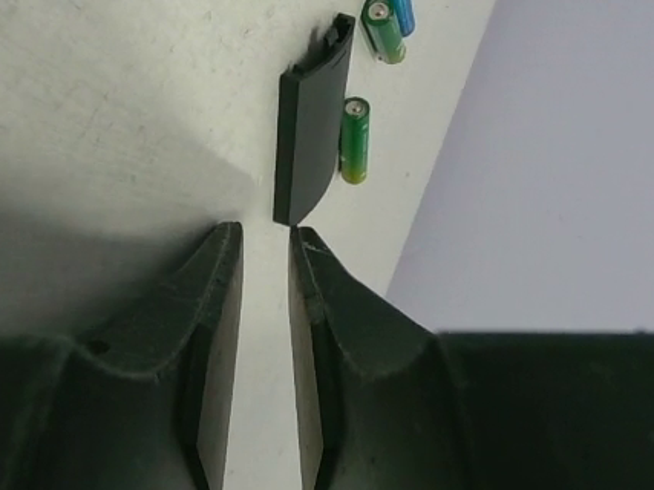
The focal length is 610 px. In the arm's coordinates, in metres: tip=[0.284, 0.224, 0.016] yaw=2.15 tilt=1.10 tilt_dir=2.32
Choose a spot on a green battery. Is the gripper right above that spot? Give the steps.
Green battery: pixel (354, 140)
Going straight down, the gripper lands at: (230, 223)
Offset right in the picture: about 0.076 m
Offset up in the picture: about -0.025 m (as if seen from straight overhead; perspective puts the point's pixel above the landing spot)
Picture right, in the arm's axes = (cos(yaw), sin(yaw)) = (cos(2.15), sin(2.15)) = (-0.547, 0.837)
Picture up, in the arm's axes = (-sin(yaw), cos(yaw)) = (-0.837, -0.547)
Move = offset right * picture right + offset up * picture up = 0.076 * (-0.547, 0.837) + (-0.025) * (-0.837, -0.547) = (-0.021, 0.077) m
New position = tip + move = (0.284, 0.224) + (-0.021, 0.077) = (0.263, 0.301) m
Length of the move = sqrt((-0.021)^2 + 0.077^2) = 0.080 m
Lined up (within 0.02 m)? 0.080 >= 0.02, so no
